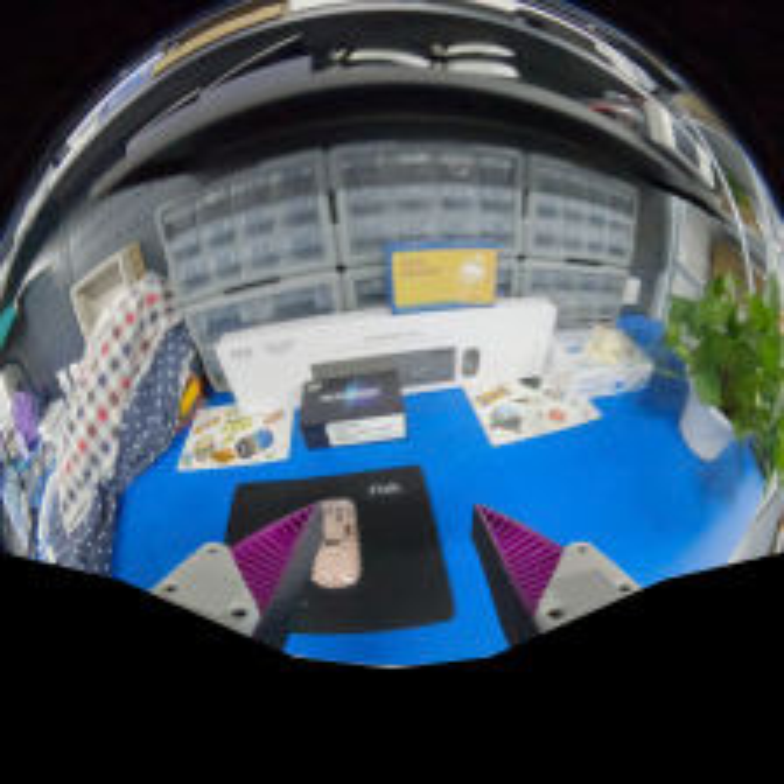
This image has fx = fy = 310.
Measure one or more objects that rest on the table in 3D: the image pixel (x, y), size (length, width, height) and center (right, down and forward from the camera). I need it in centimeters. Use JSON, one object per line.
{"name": "black box", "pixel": [369, 407], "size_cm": [14.5, 8.8, 5.7], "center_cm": [-5.6, 3.1, 44.2]}

